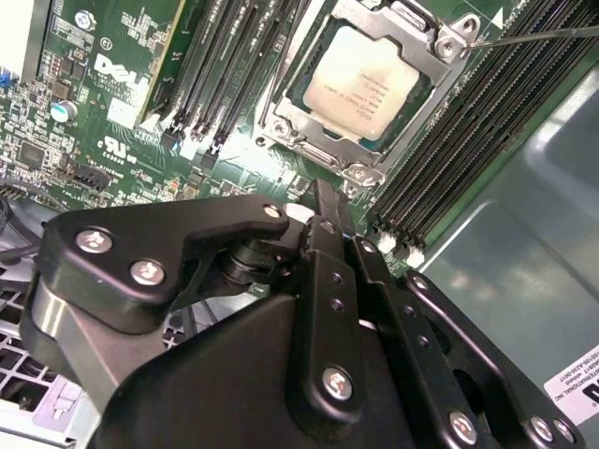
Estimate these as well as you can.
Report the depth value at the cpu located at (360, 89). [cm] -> Approx. 17.1 centimetres
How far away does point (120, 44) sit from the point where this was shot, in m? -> Approx. 0.168 metres
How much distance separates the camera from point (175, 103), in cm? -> Approx. 17.6 centimetres
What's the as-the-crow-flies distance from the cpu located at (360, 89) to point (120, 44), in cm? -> Approx. 11.2 centimetres
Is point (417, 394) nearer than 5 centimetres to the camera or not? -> Nope
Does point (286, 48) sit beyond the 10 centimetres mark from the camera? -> Yep
